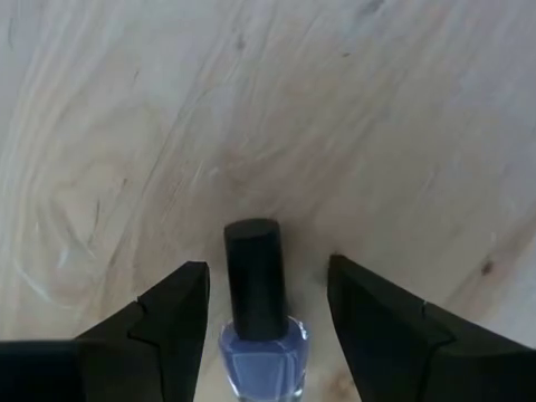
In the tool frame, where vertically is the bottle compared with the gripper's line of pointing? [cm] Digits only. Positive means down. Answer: 1.8
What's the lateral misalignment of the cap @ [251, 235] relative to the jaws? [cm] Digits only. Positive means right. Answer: -0.5
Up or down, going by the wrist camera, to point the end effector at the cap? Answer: up
